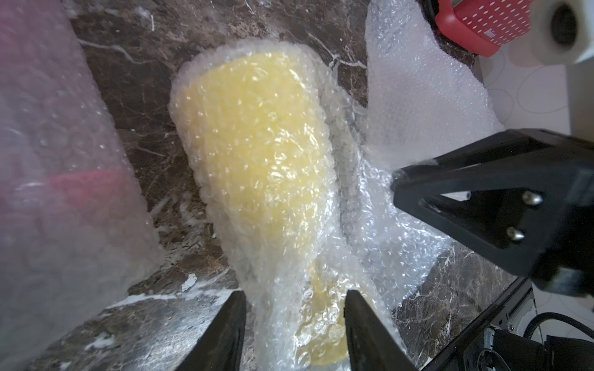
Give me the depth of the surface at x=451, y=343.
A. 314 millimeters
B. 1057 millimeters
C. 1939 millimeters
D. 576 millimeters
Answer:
A
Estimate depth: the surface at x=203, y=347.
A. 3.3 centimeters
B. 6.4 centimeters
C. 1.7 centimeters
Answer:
B
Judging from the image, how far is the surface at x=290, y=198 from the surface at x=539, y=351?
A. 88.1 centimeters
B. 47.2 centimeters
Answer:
B
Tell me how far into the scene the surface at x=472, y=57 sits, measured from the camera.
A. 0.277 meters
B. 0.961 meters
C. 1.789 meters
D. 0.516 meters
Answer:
D
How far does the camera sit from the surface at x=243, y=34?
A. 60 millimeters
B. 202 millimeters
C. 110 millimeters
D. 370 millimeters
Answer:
B
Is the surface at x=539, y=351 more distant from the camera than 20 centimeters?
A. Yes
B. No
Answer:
A
